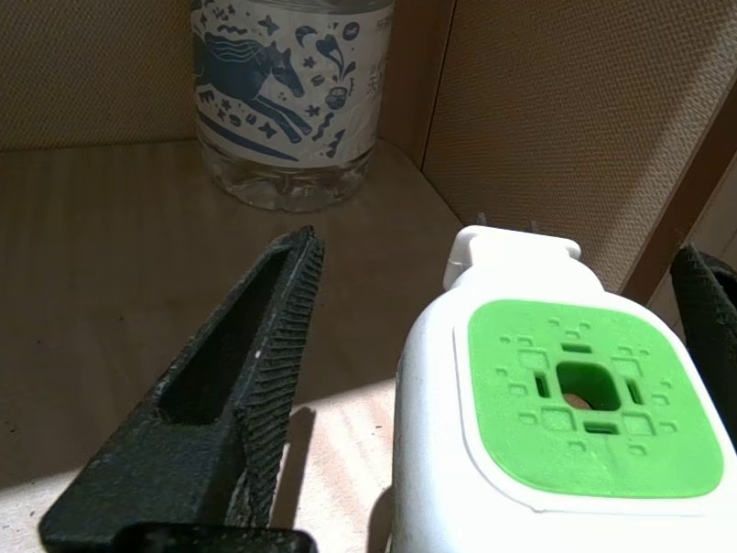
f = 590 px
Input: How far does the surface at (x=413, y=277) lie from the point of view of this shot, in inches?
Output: 8.4 in
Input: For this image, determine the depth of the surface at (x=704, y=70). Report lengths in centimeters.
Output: 12.9 cm
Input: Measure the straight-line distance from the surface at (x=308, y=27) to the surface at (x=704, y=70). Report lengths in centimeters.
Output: 11.4 cm
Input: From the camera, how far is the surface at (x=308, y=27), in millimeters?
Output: 182 mm
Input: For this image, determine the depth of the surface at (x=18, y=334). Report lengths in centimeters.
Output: 17.8 cm
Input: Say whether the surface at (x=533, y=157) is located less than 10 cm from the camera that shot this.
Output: Nope
